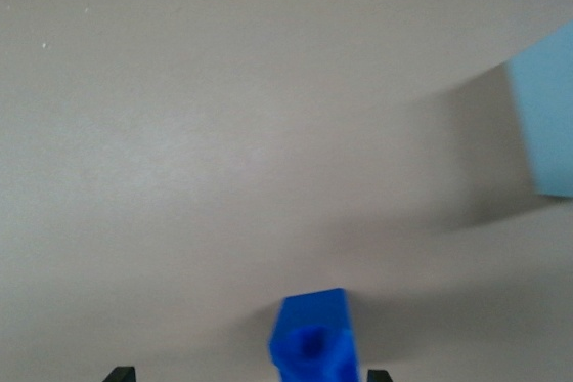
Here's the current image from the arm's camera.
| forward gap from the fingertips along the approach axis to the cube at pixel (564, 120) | 2.8 inches |
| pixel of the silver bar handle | no silver bar handle in this image |
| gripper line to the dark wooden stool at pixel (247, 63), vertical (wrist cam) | not in frame |
